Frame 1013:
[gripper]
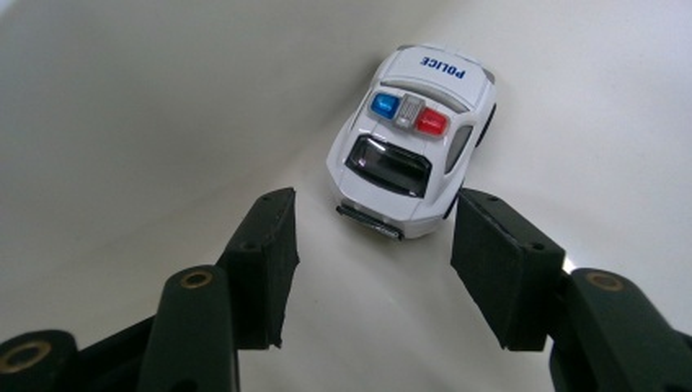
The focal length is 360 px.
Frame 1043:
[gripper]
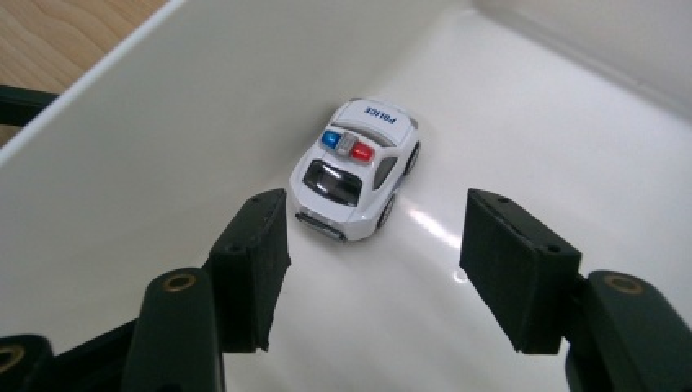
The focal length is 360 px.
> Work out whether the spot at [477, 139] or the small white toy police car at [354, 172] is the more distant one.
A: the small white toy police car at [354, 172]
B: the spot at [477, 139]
B
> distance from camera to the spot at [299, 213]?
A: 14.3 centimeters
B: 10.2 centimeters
A
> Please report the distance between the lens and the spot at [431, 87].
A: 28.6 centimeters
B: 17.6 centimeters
B
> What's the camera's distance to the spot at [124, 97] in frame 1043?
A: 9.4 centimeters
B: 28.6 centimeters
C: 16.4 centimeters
A
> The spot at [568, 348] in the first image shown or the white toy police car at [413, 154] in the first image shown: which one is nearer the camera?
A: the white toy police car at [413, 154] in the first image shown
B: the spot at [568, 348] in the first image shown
B
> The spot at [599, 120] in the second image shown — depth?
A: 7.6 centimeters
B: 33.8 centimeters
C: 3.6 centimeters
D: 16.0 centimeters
D
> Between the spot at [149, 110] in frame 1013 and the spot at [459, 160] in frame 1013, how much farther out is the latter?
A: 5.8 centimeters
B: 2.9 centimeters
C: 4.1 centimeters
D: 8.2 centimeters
B
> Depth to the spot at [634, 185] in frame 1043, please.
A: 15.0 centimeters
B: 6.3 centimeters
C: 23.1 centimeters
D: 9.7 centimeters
A
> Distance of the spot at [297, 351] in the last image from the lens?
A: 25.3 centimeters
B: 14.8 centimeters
B
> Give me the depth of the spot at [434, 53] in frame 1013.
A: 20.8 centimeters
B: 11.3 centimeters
B
